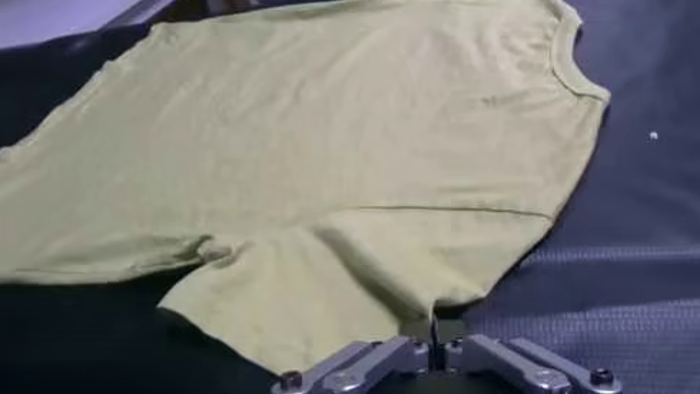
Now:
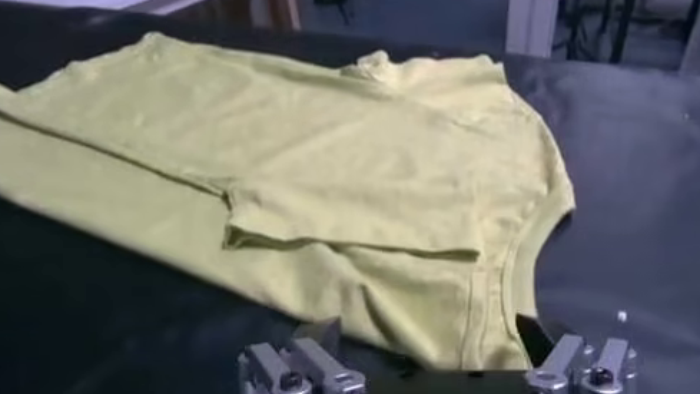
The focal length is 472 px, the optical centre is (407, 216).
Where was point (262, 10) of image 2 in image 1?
[219, 5]
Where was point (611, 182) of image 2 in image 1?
[610, 45]
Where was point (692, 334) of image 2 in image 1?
out of view
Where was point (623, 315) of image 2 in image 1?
[652, 137]
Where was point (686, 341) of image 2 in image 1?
out of view
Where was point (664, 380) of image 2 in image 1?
out of view
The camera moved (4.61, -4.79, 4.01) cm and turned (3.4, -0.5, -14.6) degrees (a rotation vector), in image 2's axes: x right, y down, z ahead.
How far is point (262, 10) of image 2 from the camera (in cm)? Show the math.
In image 1: (219, 5)
Lens distortion: small
With the camera's turn undone = (219, 5) rotated by (-3.4, 0.5, 14.6) degrees = (283, 0)
Parallax in x = 283 - 262 = 21 px
Pixels from centre = 283 - 407 = -124 px
Depth = (focal length * move right - pixels from centre * move ahead) / parallax = (472 * 4.61 - (-124) * 4.01) / 21 = (2175.92 - (-497.24)) / 21 = 2673.16 / 21 = 127.3 cm
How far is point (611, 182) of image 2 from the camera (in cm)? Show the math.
In image 1: (610, 45)
Lens distortion: small
With the camera's turn undone = (610, 45) rotated by (-3.4, 0.5, 14.6) degrees = (644, 131)
Parallax in y = 131 - 182 = -51 px
Pixels from centre = 131 - 216 = -85 px
Depth = (focal length * move down - pixels from centre * move ahead) / parallax = (472 * (-4.79) - (-85) * 4.01) / (-51) = (-2260.88 - (-340.85)) / (-51) = -1920.03 / (-51) = 37.6 cm
